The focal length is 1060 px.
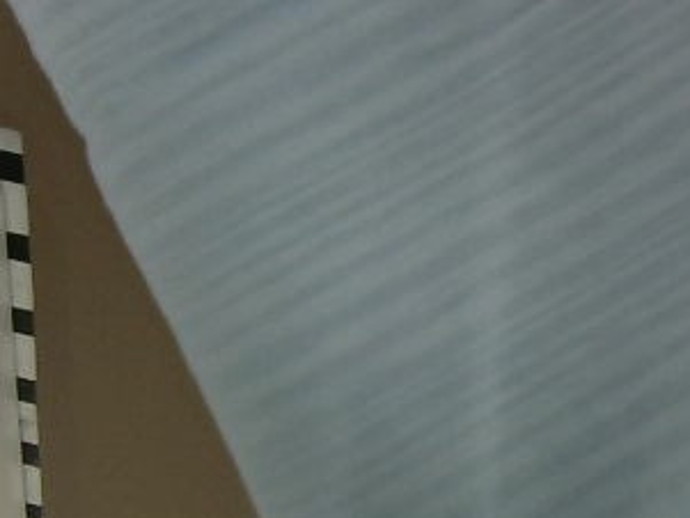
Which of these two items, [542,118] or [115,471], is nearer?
[542,118]

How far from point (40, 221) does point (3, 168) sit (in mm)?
14

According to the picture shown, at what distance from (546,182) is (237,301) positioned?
0.067 m

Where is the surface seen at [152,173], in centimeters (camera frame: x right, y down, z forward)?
(-3.9, -1.7, 21.6)

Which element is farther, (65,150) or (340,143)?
(65,150)

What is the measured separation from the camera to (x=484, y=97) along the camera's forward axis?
19.7 cm

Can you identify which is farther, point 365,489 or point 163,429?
point 163,429

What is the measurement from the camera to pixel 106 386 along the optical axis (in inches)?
10.14

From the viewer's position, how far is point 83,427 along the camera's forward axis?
265 millimetres

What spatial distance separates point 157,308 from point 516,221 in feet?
0.292

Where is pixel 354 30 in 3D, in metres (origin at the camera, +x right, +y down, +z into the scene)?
(0.002, -0.042, 0.199)

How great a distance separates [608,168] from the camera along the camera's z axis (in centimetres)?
19.6

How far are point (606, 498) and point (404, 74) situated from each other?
0.092 m

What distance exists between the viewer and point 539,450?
20.9 centimetres

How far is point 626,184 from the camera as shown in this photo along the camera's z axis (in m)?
0.196

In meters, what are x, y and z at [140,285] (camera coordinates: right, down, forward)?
(-0.046, 0.006, 0.243)

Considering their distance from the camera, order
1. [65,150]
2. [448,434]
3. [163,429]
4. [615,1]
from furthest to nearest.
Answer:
[163,429]
[65,150]
[448,434]
[615,1]

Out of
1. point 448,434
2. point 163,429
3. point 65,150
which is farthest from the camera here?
point 163,429

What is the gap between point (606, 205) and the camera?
0.198 metres

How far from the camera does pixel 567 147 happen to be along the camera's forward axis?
19.7cm

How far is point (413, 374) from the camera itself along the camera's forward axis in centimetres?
21.1

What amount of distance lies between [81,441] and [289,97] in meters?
0.114
